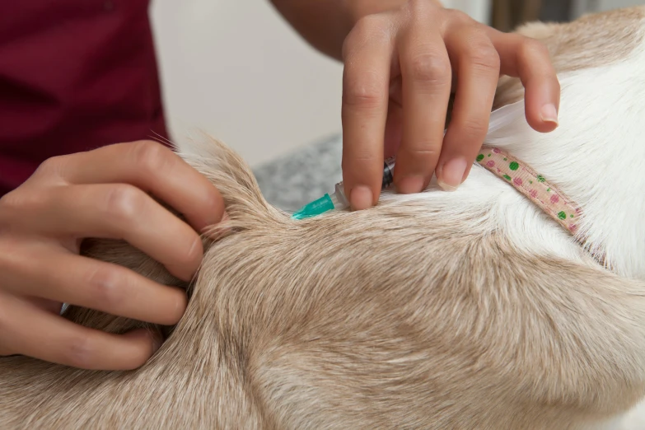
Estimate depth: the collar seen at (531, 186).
I'd estimate 32.8 centimeters.
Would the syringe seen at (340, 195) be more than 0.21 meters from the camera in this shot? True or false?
true
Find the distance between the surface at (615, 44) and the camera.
Roughly 34.9 centimeters.
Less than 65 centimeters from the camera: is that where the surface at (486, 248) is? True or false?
true
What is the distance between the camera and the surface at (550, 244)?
About 32.0 centimeters from the camera.
